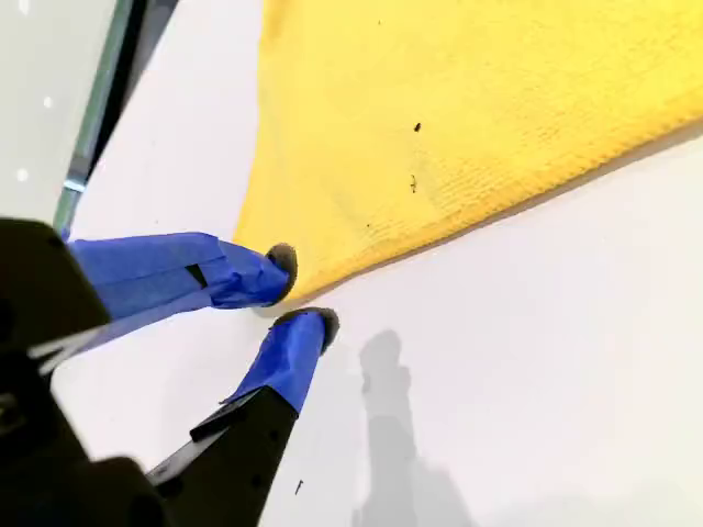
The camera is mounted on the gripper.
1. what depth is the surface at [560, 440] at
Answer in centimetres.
12.8 centimetres
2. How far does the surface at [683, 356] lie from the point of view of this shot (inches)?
4.4 inches
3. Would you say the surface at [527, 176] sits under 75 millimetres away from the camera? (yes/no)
no
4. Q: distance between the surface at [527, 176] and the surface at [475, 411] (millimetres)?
73 millimetres
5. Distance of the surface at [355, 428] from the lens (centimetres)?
17.9 centimetres
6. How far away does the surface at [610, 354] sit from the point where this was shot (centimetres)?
12.5 centimetres
